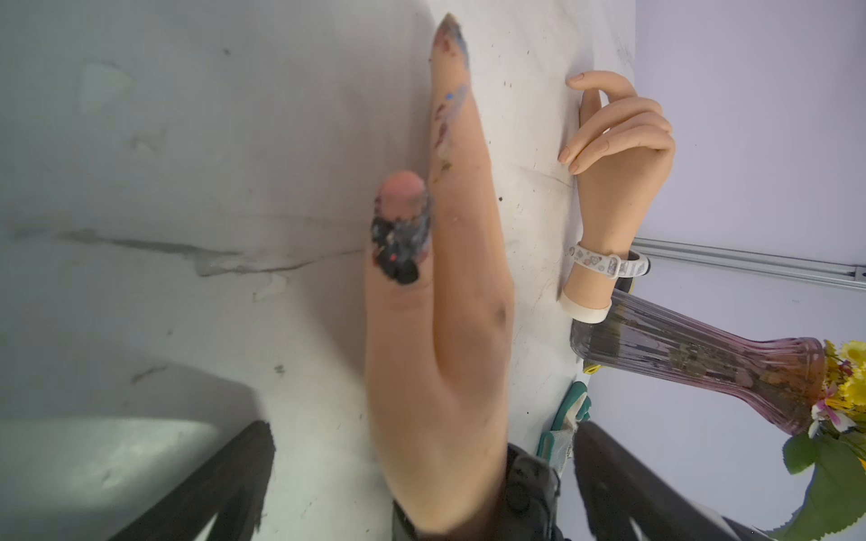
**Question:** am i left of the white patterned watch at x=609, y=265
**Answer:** Yes.

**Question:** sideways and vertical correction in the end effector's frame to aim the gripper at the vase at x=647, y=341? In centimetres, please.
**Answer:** Right: 28.3 cm, down: 16.5 cm.

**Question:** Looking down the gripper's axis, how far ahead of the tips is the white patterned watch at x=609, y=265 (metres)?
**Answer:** 0.182 m.

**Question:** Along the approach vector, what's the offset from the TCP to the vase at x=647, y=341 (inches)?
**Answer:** 9.5 in.

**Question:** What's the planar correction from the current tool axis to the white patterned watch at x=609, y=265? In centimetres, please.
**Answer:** Right: 16.5 cm, down: 3.5 cm.

